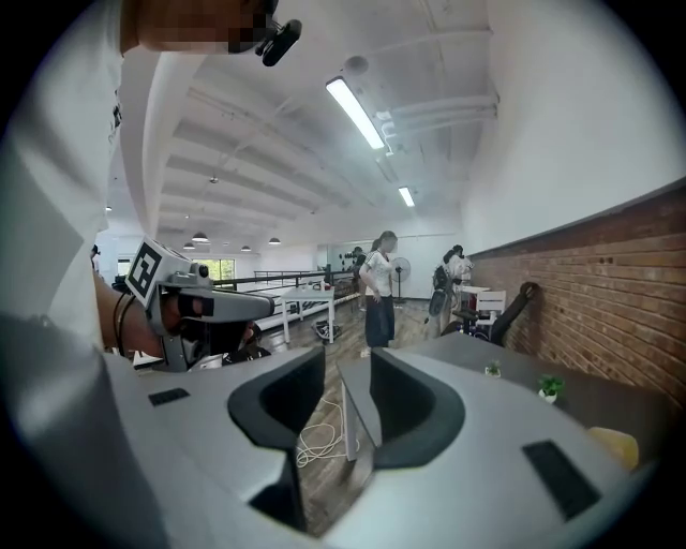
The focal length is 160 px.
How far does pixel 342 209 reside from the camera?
5620mm

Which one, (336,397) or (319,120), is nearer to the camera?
(336,397)

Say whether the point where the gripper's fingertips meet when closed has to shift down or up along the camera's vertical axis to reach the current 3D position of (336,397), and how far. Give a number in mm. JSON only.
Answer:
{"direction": "down", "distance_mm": 1132}

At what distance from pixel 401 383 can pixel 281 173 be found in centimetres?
415.3

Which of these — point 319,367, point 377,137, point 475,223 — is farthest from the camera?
point 475,223

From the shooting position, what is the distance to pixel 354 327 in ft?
10.188

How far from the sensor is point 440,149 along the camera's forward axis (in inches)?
88.10

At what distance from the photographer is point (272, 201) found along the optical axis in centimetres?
459.0

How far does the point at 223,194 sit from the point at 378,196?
187.52 inches

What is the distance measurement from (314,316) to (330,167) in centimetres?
348.2

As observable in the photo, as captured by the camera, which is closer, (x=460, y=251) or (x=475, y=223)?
(x=460, y=251)

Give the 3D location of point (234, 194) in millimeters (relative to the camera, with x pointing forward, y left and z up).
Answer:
(3803, 3277, 2139)

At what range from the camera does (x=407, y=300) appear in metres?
5.032

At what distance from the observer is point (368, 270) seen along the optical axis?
1.771 m

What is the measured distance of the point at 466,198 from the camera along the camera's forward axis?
3291 mm

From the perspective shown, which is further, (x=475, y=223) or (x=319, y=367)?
(x=475, y=223)

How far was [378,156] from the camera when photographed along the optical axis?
217.2 centimetres

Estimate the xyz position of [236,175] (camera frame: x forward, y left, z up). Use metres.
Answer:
(3.007, 2.629, 2.201)

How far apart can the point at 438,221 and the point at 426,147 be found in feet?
9.058

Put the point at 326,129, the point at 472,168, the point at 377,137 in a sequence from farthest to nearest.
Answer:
the point at 472,168 > the point at 326,129 > the point at 377,137

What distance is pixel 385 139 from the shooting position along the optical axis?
1677 mm

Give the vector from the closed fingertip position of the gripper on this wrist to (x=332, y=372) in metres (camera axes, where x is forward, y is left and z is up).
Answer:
(1.540, 0.174, -1.122)

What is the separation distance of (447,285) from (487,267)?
1.124 metres

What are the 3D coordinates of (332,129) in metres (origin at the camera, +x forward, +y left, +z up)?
(2.175, 0.265, 2.328)

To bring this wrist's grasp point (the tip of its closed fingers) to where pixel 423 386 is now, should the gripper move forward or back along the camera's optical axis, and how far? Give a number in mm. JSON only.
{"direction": "back", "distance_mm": 50}

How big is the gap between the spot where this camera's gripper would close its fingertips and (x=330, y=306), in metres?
2.333

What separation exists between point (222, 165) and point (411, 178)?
4025 millimetres
